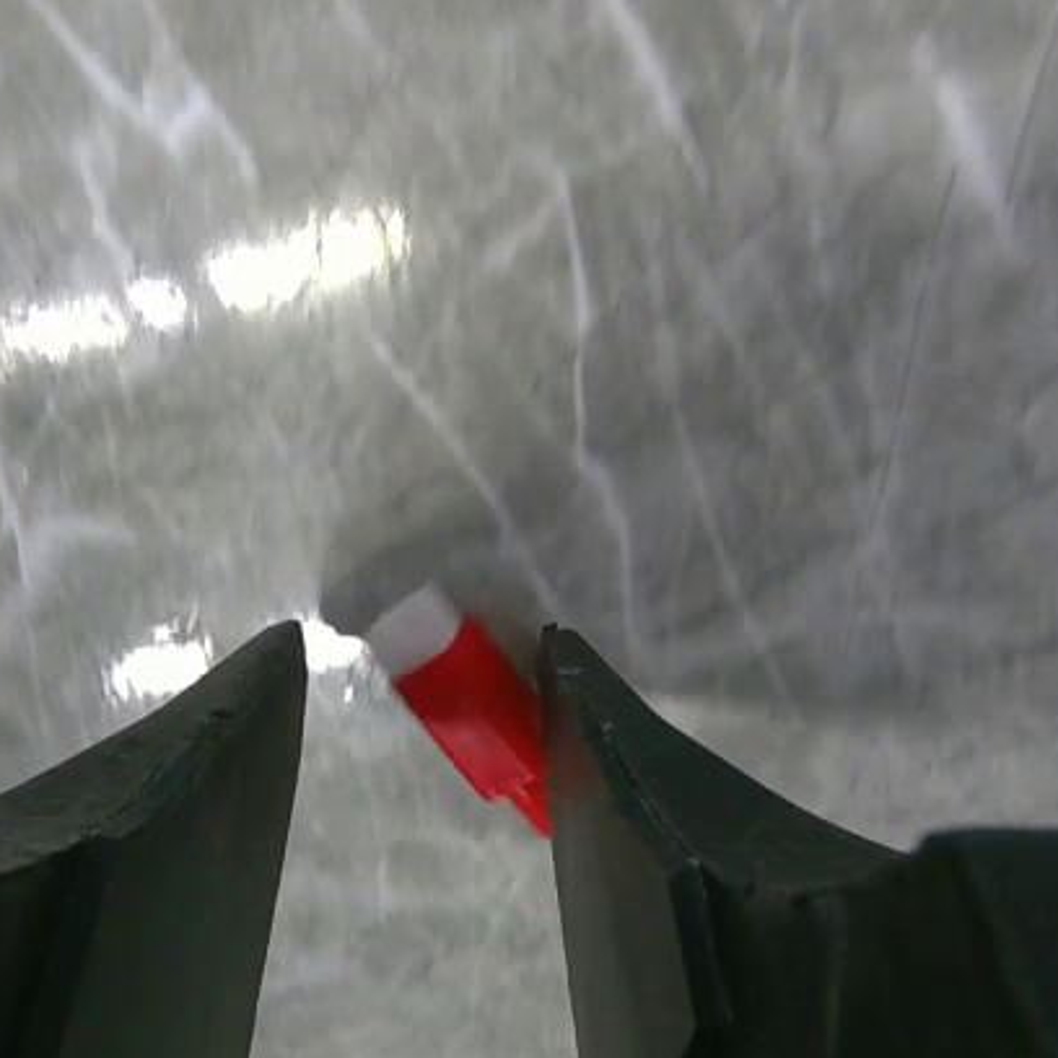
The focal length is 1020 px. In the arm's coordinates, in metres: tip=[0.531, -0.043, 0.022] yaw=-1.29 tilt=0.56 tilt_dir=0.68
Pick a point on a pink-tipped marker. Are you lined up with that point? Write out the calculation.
Pink-tipped marker: pixel (452, 672)
Spot straight below the gripper: (416, 650)
Offset right in the image ~ 0.006 m
Offset up in the image ~ -0.001 m
Image right, in the arm's axes = (cos(yaw), sin(yaw)) = (cos(-1.29), sin(-1.29)) = (0.277, -0.961)
Image up, in the arm's axes = (-sin(yaw), cos(yaw)) = (0.961, 0.277)
Move = offset right * image right + offset up * image up = 0.006 * (0.277, -0.961) + (-0.001) * (0.961, 0.277) = (0.001, -0.006) m
Goal = tip + move = (0.531, -0.043) + (0.001, -0.006) = (0.532, -0.049) m
Distance to move = sqrt(0.001**2 + (-0.006)**2) = 0.006 m
Lined up (within 0.02 m)? 0.006 < 0.02, so yes
